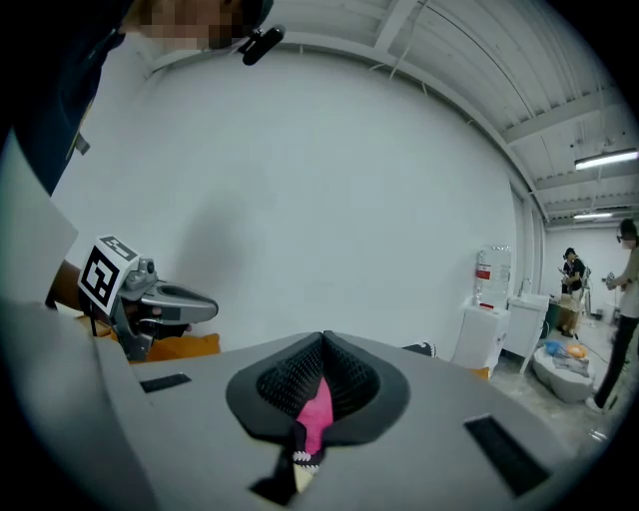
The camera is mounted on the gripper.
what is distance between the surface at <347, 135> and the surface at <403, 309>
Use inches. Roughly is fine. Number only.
40
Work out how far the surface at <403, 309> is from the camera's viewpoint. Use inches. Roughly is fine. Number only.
30
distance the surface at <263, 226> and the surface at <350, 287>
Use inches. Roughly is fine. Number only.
20
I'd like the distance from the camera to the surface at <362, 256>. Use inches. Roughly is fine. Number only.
28
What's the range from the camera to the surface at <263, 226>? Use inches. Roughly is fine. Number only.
26
